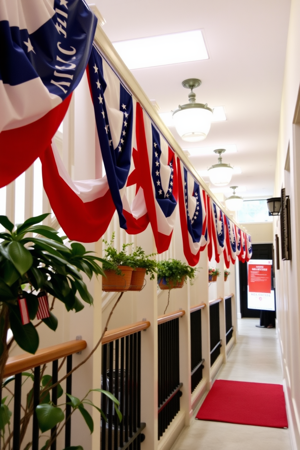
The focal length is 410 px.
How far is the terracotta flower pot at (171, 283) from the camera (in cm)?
387.3
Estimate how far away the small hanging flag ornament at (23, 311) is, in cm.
105.2
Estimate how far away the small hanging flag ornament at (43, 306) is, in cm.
113.6
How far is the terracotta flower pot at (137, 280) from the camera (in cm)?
253.5
